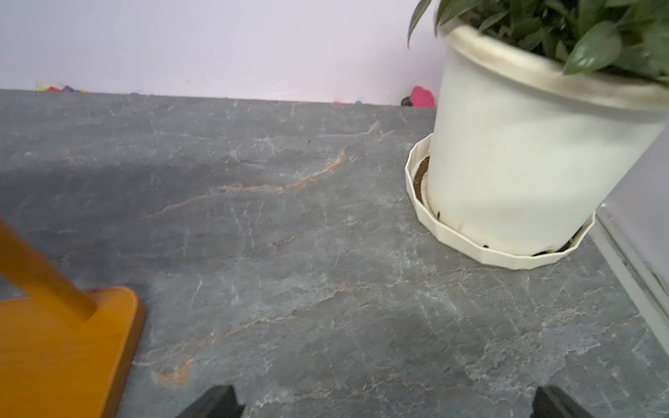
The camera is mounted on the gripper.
Q: The surface at (110, 286) and the surface at (354, 37): which of them is farther from the lens?
A: the surface at (354, 37)
Q: Compute the depth of the surface at (384, 262) in camera coordinates.
A: 9.3 in
Q: what is distance between the surface at (97, 271) and the surface at (210, 272)
A: 3.0 in
Q: farther from camera: the surface at (210, 272) or the surface at (243, 350)?
A: the surface at (210, 272)
Q: The surface at (97, 271) — depth?
A: 9.6 in
Q: please estimate depth for the surface at (573, 178)
A: 5.7 in
Q: Say how far the surface at (573, 178) is from the surface at (243, 350).
A: 8.0 in
